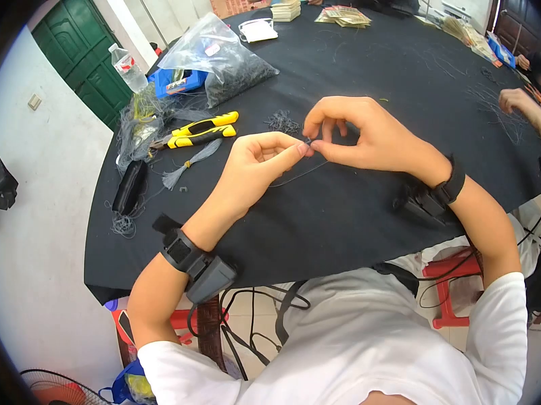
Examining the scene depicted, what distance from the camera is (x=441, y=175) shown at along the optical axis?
0.502ft

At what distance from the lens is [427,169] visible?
15.7cm

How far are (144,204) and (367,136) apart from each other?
35.4cm

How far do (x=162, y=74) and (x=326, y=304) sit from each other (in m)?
0.627

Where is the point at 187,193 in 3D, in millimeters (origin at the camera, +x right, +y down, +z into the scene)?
(-130, -13, 304)

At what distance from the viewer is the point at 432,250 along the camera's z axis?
2.154 ft

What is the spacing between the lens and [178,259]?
19.8 centimetres

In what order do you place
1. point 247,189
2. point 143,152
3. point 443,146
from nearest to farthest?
point 247,189 → point 443,146 → point 143,152

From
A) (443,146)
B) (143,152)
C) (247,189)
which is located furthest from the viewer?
(143,152)

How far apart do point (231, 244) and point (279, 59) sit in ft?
1.371

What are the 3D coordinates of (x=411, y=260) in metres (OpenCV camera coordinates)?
(0.326, 0.138, 0.388)

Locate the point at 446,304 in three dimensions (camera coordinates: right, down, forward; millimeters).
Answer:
(762, 454, 574)

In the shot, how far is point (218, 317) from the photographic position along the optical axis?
30.4cm

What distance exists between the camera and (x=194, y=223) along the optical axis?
0.676 feet

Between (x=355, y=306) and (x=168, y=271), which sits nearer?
(x=168, y=271)

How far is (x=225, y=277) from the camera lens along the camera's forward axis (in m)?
0.210

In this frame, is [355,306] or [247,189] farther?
[355,306]

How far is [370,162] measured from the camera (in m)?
0.176

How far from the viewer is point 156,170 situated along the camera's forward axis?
0.341 metres

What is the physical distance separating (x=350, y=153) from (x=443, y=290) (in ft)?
3.007

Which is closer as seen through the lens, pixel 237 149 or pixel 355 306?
pixel 237 149

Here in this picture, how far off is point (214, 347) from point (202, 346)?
0.069ft

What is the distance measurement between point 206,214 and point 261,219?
0.077 meters
